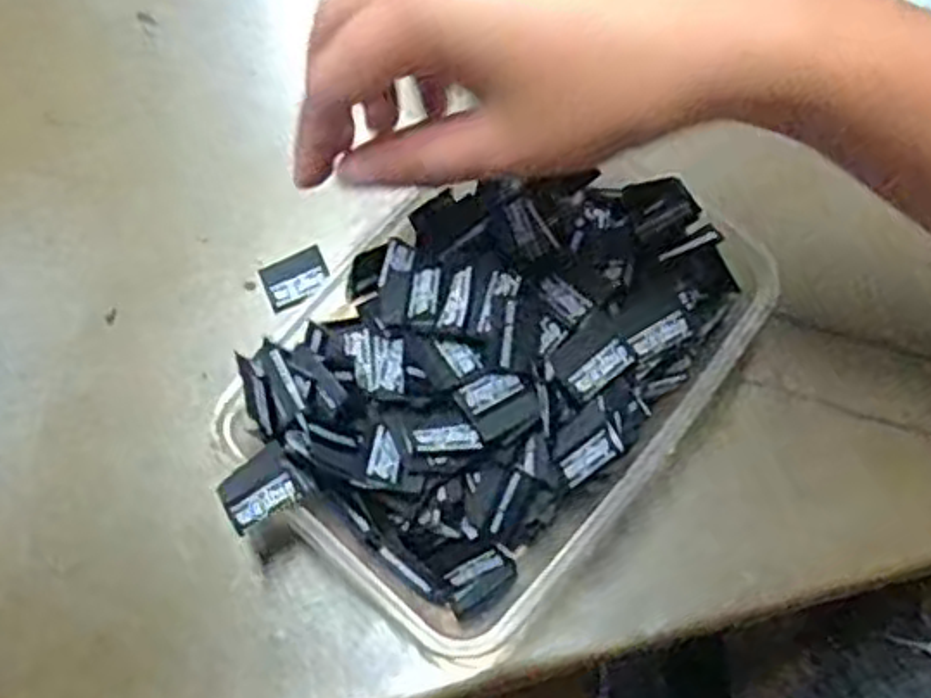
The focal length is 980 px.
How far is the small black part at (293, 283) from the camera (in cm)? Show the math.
Edge pixels: (264, 292), (326, 263)
True span: about 2.5 cm
Apparent span = sqrt((326 - 264)^2 + (292 - 263)^2) = 68 px
Depth = focal length * true span / apparent span = 980 * 2.5 / 68 = 36.0 cm
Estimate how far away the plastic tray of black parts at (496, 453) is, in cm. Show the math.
Edge pixels: (678, 177), (345, 574)
True span: about 17.4 cm
Apparent span = sqrt((678 - 345)^2 + (574 - 177)^2) = 518 px
Depth = focal length * true span / apparent span = 980 * 17.4 / 518 = 32.9 cm
